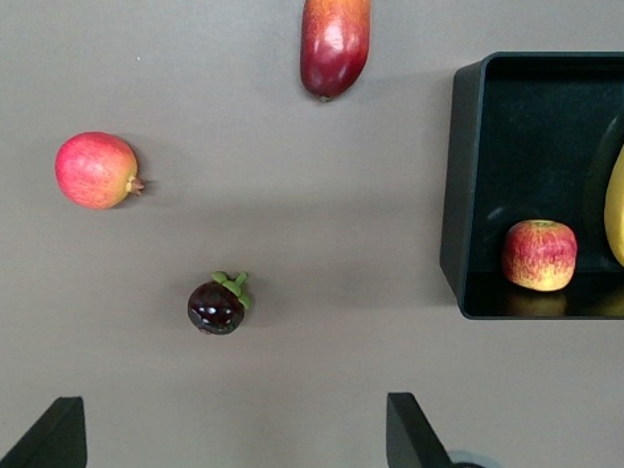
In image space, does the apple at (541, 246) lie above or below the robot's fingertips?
above
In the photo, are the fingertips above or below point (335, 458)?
above
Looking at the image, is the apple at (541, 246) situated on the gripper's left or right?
right
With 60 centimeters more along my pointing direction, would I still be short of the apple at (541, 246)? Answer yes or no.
no
